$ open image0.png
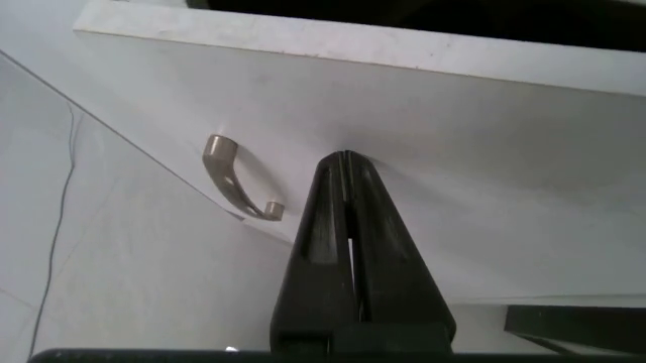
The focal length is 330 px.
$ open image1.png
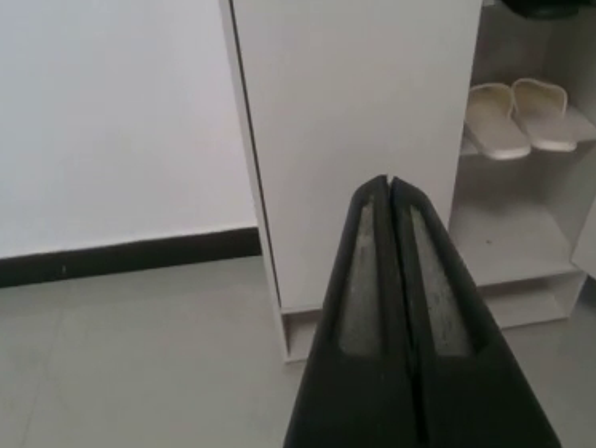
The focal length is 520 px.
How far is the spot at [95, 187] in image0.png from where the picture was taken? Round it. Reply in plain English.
The depth of the spot at [95, 187] in image0.png is 104cm.
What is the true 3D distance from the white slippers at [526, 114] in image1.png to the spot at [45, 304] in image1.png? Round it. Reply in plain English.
The 3D distance between the white slippers at [526, 114] in image1.png and the spot at [45, 304] in image1.png comes to 93cm.
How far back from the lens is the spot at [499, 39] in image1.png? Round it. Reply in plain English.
The image puts the spot at [499, 39] in image1.png at a depth of 86cm.
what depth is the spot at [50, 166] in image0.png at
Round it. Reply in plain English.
The depth of the spot at [50, 166] in image0.png is 109cm.
